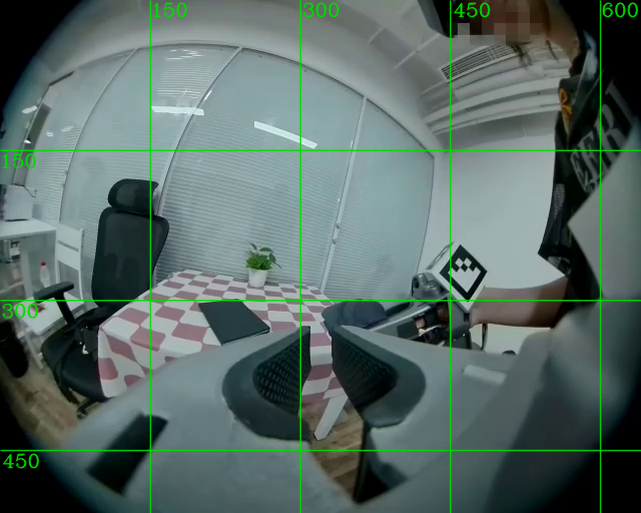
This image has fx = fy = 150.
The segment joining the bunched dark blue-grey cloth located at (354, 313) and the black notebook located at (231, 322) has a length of 37.7 centimeters.
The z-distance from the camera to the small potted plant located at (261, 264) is 74.6 centimeters.
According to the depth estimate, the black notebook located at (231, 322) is 38.4 centimeters from the camera.
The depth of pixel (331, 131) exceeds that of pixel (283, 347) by 82.7 centimeters.
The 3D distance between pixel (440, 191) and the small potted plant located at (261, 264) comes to 196.5 centimeters.
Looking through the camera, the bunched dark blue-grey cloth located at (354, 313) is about 19.7 centimeters away.
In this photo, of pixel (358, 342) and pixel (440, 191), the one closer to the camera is pixel (358, 342).
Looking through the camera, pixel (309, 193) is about 92.0 centimeters away.
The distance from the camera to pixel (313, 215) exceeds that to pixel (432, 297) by 79.2 centimeters.
